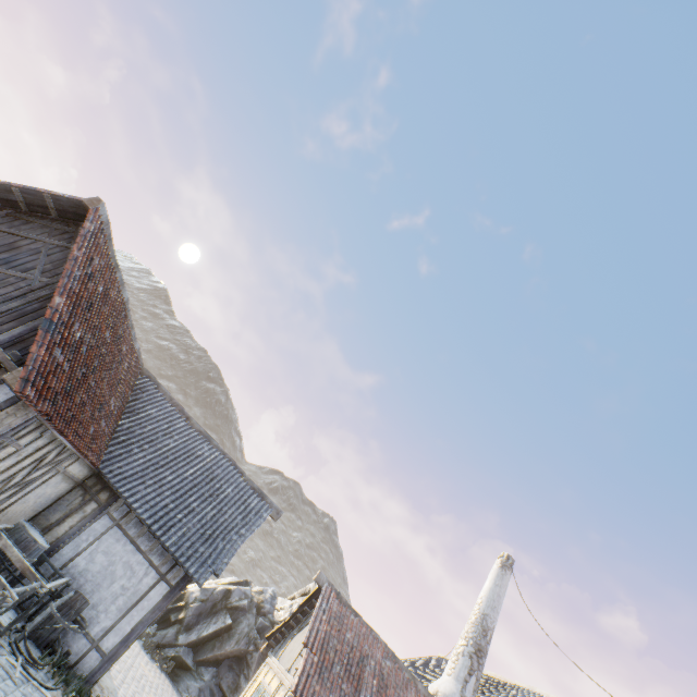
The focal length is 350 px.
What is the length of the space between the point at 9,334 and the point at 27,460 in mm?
2677

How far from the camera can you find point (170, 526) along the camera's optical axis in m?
9.62

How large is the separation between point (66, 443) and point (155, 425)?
14.7 feet

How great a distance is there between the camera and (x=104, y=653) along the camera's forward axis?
8469 millimetres

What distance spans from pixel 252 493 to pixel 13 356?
343 inches

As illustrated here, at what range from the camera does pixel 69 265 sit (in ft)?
21.1

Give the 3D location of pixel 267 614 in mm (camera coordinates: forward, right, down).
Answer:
(18250, -4249, 13944)

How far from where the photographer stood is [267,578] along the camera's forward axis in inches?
2625

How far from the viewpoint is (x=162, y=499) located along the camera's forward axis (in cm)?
1010

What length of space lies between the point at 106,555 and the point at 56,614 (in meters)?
1.78

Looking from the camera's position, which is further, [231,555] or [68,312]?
[231,555]

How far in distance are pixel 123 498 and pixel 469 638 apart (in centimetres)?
1381

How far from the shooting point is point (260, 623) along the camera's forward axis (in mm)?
17578

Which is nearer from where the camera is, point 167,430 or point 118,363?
point 118,363

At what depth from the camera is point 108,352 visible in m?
9.02

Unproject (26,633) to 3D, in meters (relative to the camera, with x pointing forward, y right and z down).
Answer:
(7.38, -6.81, 6.03)

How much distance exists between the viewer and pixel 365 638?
12.3 m

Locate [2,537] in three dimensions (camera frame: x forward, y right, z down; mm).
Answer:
(7195, -7139, 3901)

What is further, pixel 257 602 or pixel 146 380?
pixel 257 602

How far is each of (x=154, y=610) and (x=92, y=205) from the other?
10035 millimetres

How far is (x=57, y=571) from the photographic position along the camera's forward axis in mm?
8633

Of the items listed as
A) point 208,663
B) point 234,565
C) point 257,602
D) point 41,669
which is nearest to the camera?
point 41,669

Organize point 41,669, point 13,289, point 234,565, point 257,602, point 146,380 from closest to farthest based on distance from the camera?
point 13,289 < point 41,669 < point 146,380 < point 257,602 < point 234,565
